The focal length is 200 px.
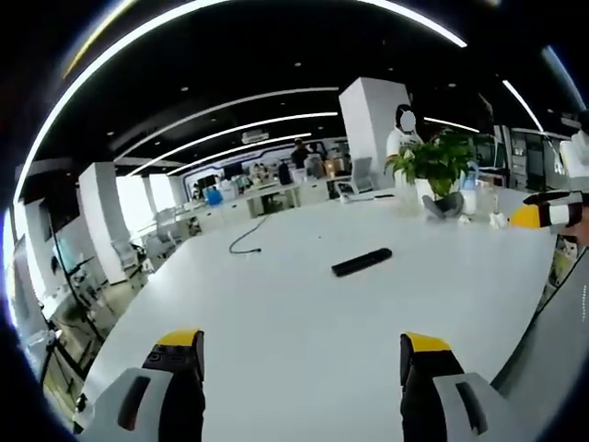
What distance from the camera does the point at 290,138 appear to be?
16.883 feet

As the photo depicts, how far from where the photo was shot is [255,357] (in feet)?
0.799

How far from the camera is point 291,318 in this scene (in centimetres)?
31.8

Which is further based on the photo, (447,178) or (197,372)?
(447,178)

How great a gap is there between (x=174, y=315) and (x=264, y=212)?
4615 mm

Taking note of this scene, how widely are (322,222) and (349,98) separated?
3.405 m

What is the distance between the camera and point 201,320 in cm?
34.1

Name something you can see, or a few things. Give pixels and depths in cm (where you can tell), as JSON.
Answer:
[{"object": "remote", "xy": [362, 261], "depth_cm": 42.8}, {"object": "dark cable", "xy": [248, 251]}, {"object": "potted plant", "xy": [434, 166], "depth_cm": 56.9}, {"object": "white tabletop", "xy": [304, 322], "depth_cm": 30.2}]

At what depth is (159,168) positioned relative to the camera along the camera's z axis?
4.450 m

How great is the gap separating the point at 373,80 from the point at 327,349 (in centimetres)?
370.8

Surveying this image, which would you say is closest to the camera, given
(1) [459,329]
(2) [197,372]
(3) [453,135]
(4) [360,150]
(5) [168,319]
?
(2) [197,372]

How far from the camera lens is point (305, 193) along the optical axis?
290.1cm

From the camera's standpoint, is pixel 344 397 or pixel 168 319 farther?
pixel 168 319

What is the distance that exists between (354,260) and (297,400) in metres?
0.329

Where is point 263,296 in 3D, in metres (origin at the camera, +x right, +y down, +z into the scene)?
(-0.088, 0.127, 0.399)

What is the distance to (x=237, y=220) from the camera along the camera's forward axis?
2.685m

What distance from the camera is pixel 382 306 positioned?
0.968ft

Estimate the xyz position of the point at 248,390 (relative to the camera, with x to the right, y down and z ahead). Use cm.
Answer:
(-7.3, 20.0, 18.7)
